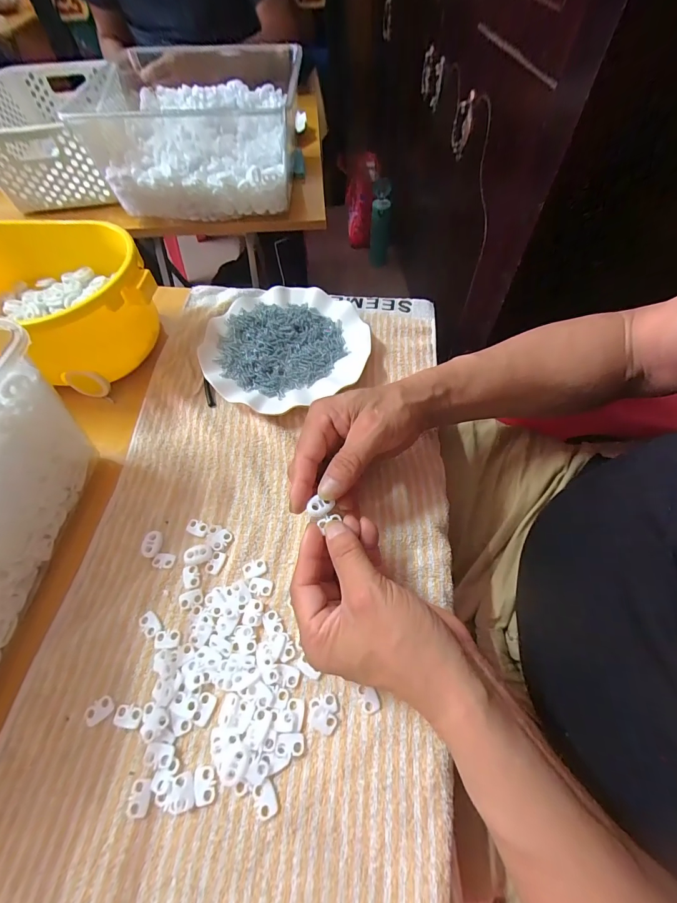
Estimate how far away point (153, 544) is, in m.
0.302
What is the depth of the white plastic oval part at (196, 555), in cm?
30.0
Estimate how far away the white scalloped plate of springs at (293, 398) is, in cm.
41.0
